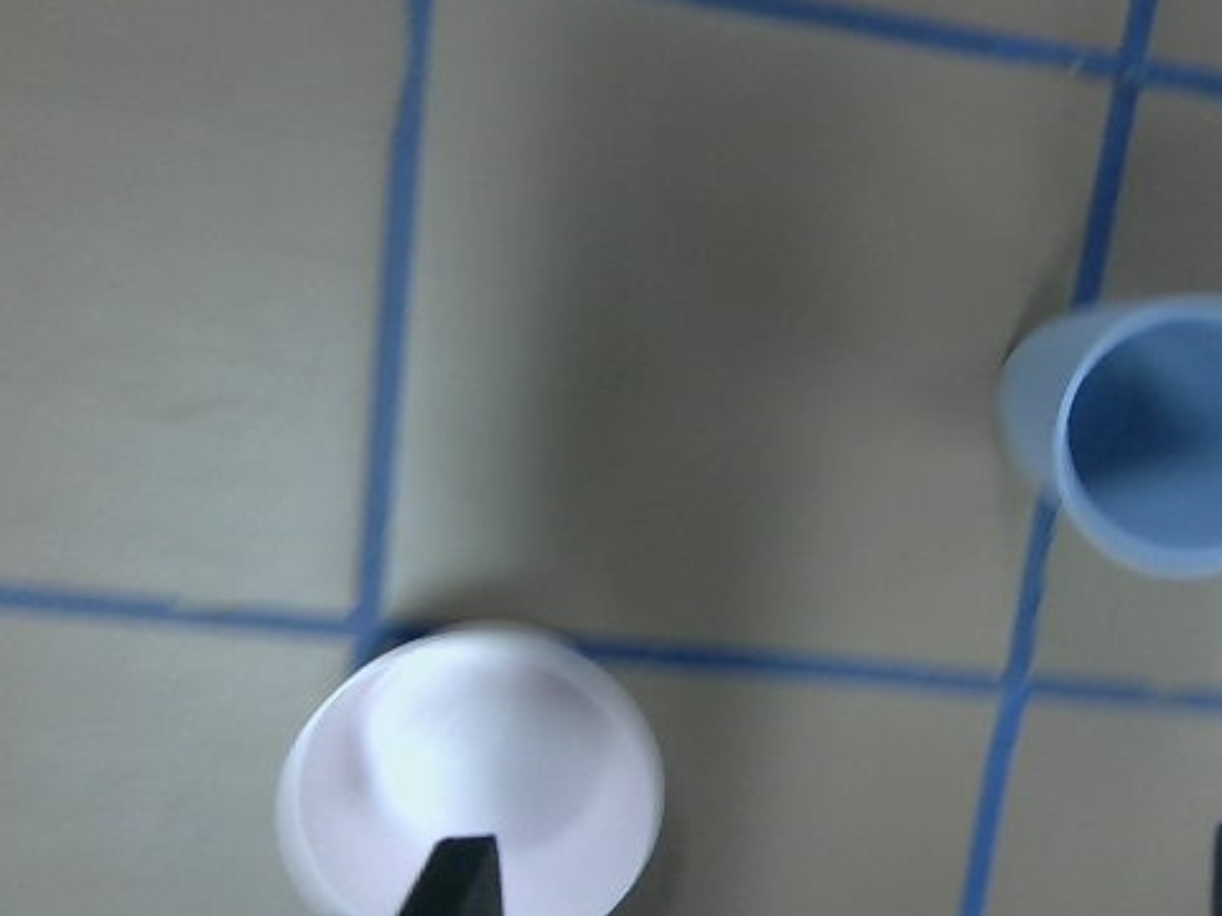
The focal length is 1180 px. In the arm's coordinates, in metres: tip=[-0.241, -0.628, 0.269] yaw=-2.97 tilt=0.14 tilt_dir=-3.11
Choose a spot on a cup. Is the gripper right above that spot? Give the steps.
Cup: at (1167, 418)
Where the gripper would land: (692, 496)
Offset right in the image ≈ 0.167 m
Offset up in the image ≈ 0.026 m
Image right, in the arm's axes = (cos(yaw), sin(yaw)) = (cos(-2.97), sin(-2.97)) = (-0.985, -0.171)
Image up, in the arm's axes = (-sin(yaw), cos(yaw)) = (0.171, -0.985)
Move = offset right × image right + offset up × image up = 0.167 × (-0.985, -0.171) + 0.026 × (0.171, -0.985) = (-0.160, -0.054) m
Goal = tip + move = (-0.241, -0.628) + (-0.160, -0.054) = (-0.401, -0.682) m
Distance to move = √((-0.160)² + (-0.054)²) = 0.169 m
Lined up (within 0.02 m)? 0.169 ≥ 0.02, so no
